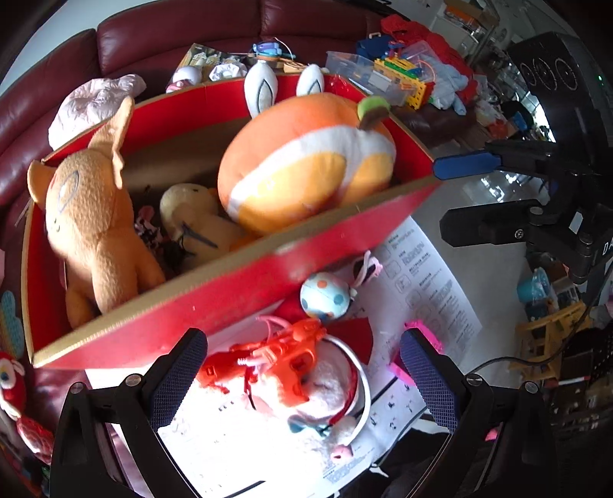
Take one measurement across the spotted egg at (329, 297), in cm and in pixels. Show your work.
Real size ~ 7.4 cm
Opposite edges: (301, 288), (349, 305)
Apparent size = sqrt((349 - 301)**2 + (305 - 288)**2) = 51 px
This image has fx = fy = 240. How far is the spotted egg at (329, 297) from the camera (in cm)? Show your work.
Depth = focal length * real size / apparent size = 240 * 7.4 / 51 = 34.8 cm
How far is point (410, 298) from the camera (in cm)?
44.9
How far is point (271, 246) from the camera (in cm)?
16.2
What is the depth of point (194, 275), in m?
0.141
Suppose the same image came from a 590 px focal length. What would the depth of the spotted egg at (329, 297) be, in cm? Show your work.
Depth = focal length * real size / apparent size = 590 * 7.4 / 51 = 85.6 cm
